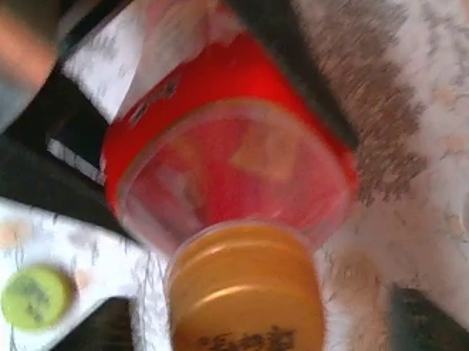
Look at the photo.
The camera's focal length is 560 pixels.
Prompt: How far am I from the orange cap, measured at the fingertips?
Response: 0.4 centimetres

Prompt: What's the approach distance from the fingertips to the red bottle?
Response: 3.9 centimetres

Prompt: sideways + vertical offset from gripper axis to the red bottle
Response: 0.9 centimetres left and 1.4 centimetres up

